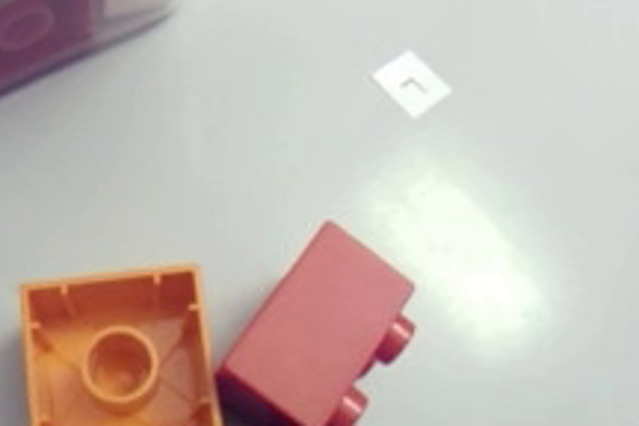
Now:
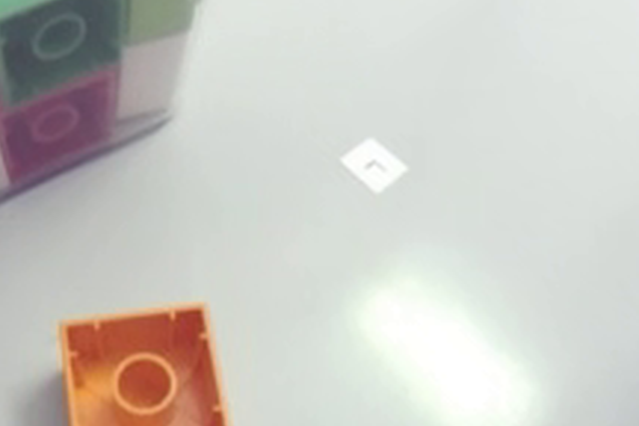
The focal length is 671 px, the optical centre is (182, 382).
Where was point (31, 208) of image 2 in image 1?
[0, 121]
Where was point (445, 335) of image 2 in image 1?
[480, 297]
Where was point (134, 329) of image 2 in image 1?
[110, 296]
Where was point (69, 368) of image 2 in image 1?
[30, 337]
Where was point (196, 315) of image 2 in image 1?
[186, 279]
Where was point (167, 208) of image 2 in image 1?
[162, 124]
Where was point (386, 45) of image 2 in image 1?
out of view
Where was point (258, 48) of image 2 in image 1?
out of view
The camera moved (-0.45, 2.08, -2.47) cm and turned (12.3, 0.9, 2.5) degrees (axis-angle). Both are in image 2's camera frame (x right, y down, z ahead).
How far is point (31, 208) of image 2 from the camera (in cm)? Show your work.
Same point in image 1: (0, 121)
Lens distortion: too large to triangulate
Depth ≈ 17.5 cm
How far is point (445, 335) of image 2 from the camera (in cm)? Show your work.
Same point in image 1: (480, 297)
Lens distortion: too large to triangulate
Depth ≈ 16.8 cm
